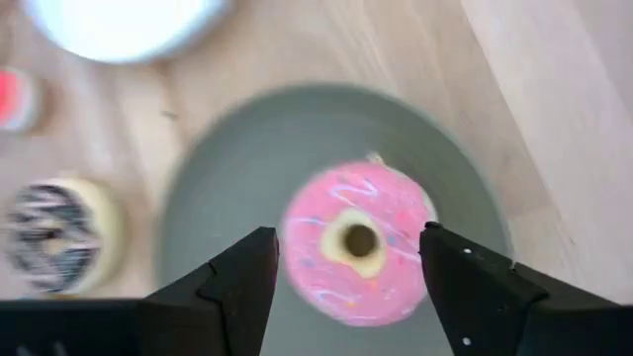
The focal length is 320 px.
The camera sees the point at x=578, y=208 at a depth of 6.2 inches.
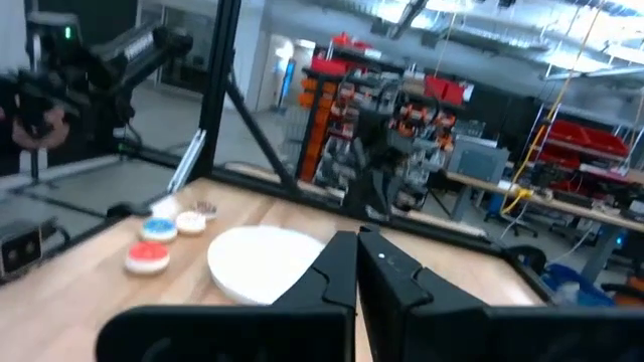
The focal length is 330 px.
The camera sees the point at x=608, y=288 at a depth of 86.3 inches.
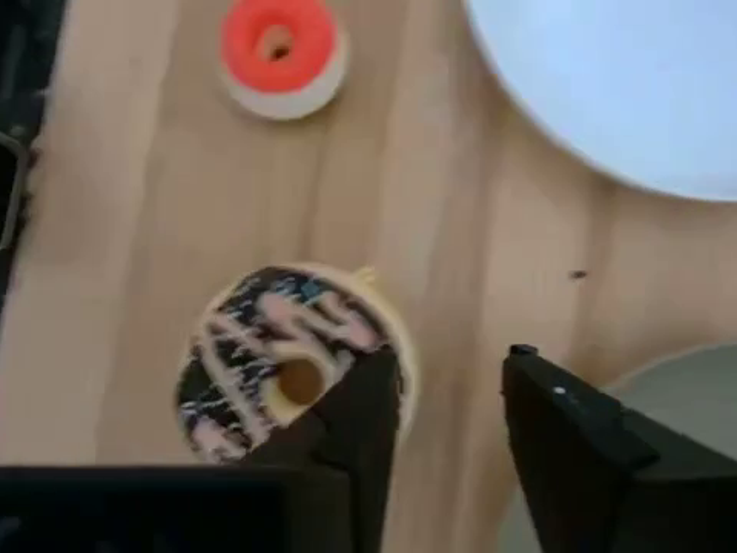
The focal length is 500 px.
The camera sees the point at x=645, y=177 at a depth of 6.9 inches.
